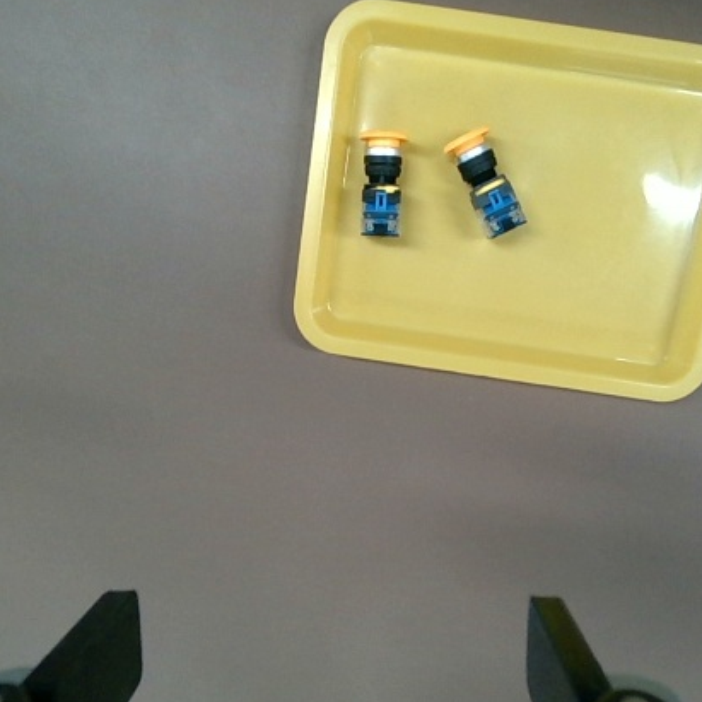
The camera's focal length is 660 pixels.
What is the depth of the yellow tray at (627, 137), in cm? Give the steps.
Physical size: about 26.7 cm
Edges: (504, 378), (556, 24)
Size in the image = sqrt((556 - 504)^2 + (378 - 24)^2) = 358 px
Depth = focal length * physical size / size in the image = 660 * 26.7 / 358 = 49.2 cm
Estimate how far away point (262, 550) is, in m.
0.592
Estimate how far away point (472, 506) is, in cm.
57.5
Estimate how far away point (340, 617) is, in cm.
60.1
